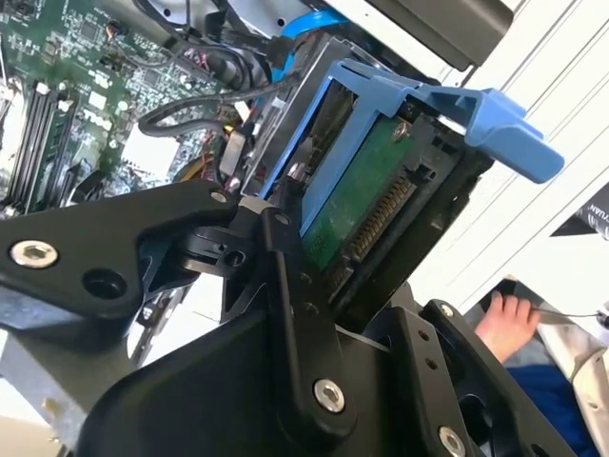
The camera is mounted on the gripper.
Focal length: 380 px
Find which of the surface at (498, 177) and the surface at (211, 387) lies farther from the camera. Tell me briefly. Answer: The surface at (498, 177) is the farther one.
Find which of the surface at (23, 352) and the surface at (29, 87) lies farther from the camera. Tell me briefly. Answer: The surface at (29, 87) is the farther one.
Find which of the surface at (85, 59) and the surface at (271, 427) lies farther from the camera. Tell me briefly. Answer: The surface at (85, 59) is the farther one.
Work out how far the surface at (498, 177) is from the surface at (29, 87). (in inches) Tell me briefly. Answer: Straight line: 18.6 inches.
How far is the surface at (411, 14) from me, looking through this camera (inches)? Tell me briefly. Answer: Estimated at 7.3 inches.
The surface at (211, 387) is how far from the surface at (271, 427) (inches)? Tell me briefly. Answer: Straight line: 0.5 inches.
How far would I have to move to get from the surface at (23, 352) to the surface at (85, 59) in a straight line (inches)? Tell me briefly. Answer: Close to 13.8 inches.
